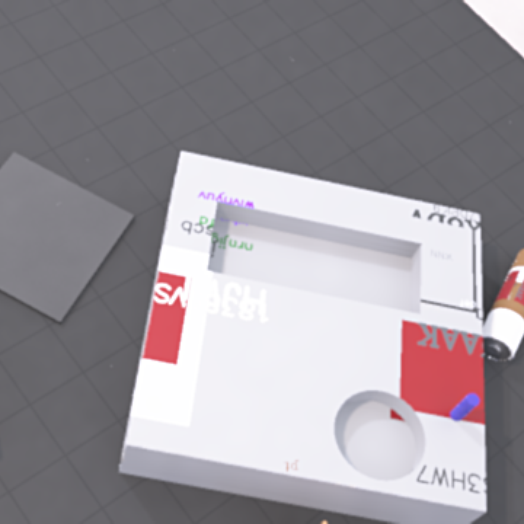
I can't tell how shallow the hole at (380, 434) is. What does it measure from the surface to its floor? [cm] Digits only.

1.3

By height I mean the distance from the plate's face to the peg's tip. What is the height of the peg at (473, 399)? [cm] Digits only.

2.1

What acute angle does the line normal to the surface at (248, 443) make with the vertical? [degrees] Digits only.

0

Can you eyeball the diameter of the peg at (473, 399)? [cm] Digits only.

0.6

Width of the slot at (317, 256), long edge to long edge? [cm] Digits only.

4.4

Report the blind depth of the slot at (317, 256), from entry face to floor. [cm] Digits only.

1.6

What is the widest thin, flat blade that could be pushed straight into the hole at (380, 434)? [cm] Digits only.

4.6

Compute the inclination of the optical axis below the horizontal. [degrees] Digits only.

57

